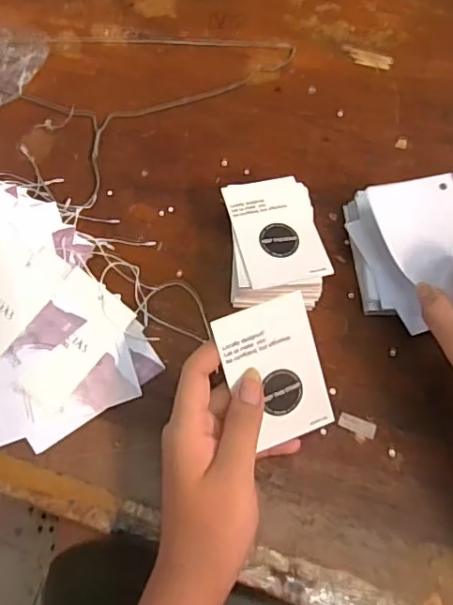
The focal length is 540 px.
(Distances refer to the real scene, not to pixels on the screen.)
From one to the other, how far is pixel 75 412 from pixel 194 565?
133 millimetres

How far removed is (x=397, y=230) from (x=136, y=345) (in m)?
0.211

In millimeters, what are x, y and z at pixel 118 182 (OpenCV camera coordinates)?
(-97, -108, 467)

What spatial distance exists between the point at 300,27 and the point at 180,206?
0.269 metres

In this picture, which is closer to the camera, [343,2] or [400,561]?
[400,561]

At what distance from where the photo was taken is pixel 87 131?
1.599ft

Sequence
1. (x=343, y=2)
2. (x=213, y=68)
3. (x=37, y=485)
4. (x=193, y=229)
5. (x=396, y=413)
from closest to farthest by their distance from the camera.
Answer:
(x=37, y=485)
(x=396, y=413)
(x=193, y=229)
(x=213, y=68)
(x=343, y=2)

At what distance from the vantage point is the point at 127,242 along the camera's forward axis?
444 millimetres

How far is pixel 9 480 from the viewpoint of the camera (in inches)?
14.43

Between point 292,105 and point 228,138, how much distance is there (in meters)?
0.078

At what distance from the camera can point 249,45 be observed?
0.541 metres

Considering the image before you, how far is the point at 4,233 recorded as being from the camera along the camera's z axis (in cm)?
40.0

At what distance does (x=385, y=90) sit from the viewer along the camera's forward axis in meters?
0.525

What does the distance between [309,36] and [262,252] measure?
30.2 centimetres

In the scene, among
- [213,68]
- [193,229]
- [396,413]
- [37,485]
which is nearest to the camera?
[37,485]

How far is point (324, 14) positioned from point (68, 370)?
0.467 metres

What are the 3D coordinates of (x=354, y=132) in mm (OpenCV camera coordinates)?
(122, -163, 503)

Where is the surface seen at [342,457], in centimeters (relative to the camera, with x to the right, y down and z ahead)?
(7.5, 9.9, 38.7)

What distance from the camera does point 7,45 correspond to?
503mm

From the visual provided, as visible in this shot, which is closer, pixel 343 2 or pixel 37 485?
pixel 37 485

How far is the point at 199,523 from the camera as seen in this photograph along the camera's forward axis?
303mm

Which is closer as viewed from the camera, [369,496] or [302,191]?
[369,496]

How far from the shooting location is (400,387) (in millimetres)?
410
